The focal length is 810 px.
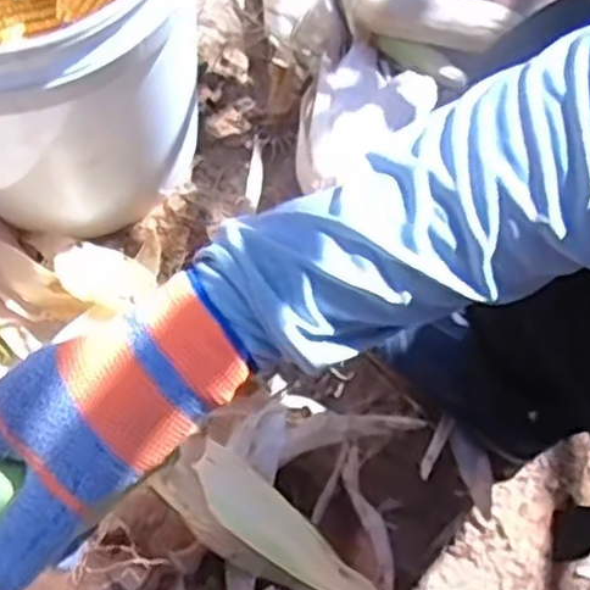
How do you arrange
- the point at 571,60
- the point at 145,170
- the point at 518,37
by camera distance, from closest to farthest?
1. the point at 571,60
2. the point at 145,170
3. the point at 518,37

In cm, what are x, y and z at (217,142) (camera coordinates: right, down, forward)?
(-8.3, -16.4, 85.4)

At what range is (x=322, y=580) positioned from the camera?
52.2cm

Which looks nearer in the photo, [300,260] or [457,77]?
[300,260]

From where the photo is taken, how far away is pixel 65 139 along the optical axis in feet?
1.992

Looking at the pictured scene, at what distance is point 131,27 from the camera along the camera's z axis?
1.643 feet

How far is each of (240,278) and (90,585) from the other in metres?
0.399

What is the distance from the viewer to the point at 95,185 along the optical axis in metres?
0.696

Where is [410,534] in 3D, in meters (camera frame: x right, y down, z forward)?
(0.098, 0.205, 0.731)

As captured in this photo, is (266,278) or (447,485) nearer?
(266,278)

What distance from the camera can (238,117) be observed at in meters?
0.872

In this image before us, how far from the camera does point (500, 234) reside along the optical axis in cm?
29.8

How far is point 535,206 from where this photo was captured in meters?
0.290

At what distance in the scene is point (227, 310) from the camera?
299 millimetres

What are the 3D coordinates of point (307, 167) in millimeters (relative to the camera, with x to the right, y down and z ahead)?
(12, -127, 800)

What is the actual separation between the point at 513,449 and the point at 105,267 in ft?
1.266

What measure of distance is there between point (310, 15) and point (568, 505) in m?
0.529

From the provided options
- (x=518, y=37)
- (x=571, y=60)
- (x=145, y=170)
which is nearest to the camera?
(x=571, y=60)

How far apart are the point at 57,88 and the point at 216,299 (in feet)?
0.865

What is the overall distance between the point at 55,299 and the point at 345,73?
14.33 inches

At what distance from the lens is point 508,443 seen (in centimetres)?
72.4

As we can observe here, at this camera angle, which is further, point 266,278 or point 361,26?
point 361,26

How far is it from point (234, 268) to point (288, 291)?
0.071 ft
